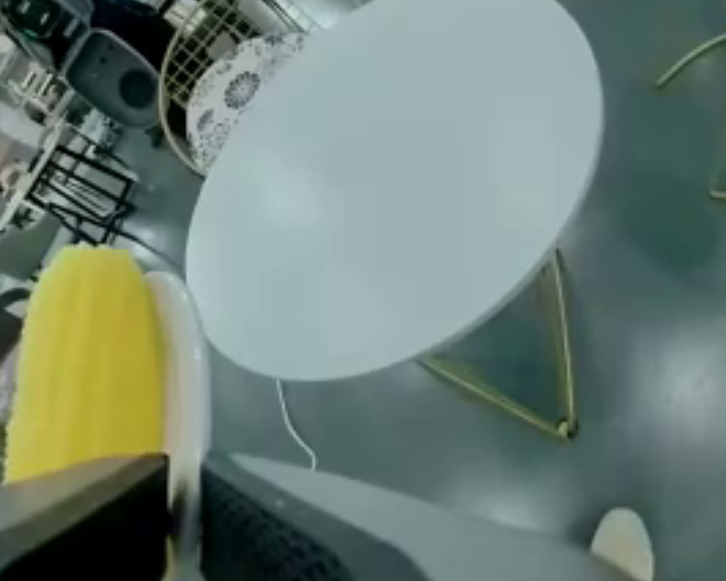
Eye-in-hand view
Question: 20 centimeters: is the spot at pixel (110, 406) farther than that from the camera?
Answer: no

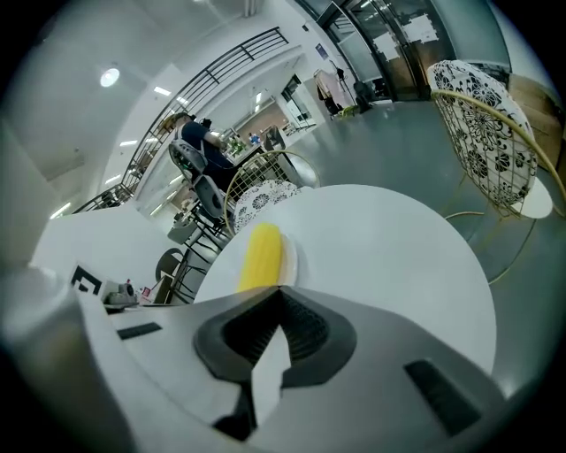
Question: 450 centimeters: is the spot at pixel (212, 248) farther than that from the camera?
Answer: no

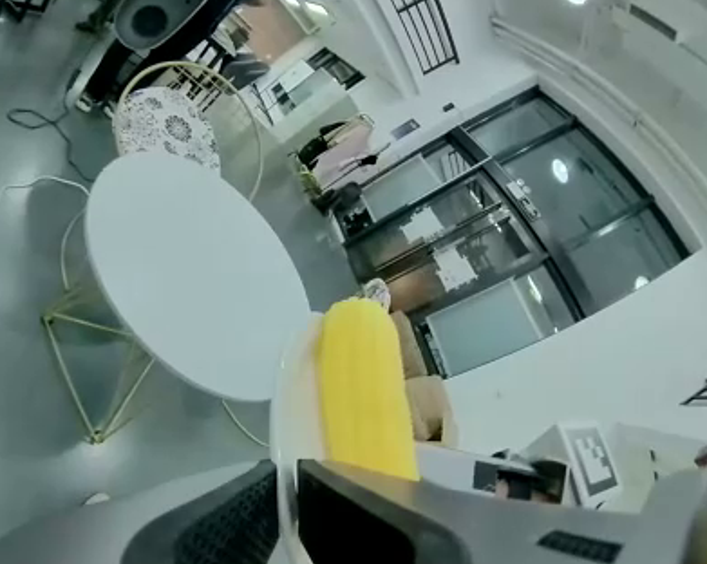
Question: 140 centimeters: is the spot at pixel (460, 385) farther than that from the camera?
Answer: yes

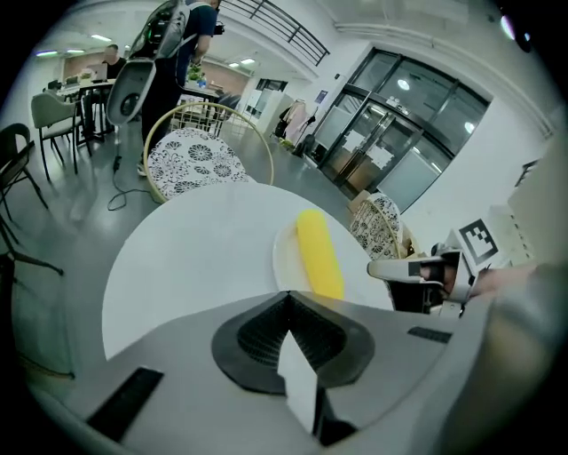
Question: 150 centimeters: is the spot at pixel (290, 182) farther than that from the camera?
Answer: yes

